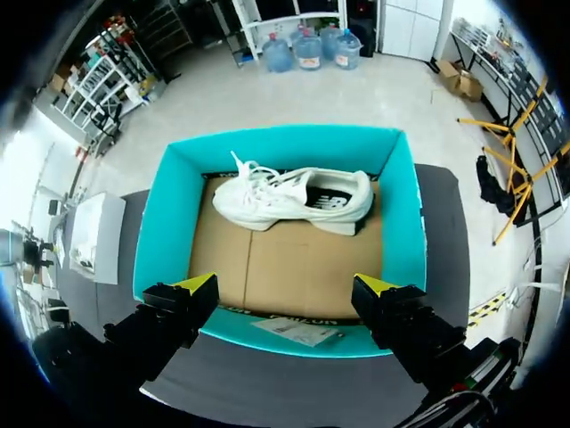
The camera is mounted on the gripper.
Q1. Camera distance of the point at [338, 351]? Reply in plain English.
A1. The distance between the lens and the point at [338, 351] is 0.153 meters.

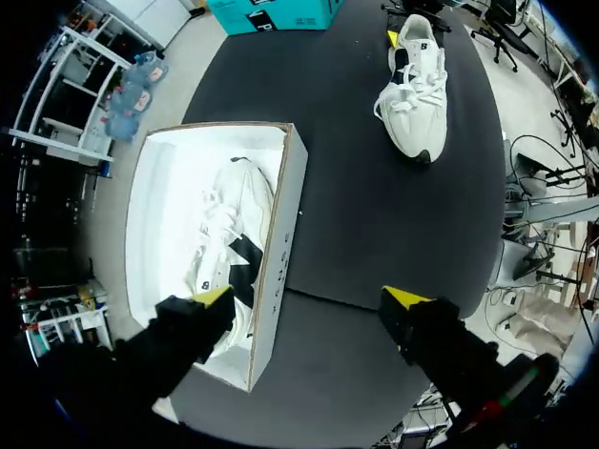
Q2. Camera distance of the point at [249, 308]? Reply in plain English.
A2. The distance between the lens and the point at [249, 308] is 0.258 meters.

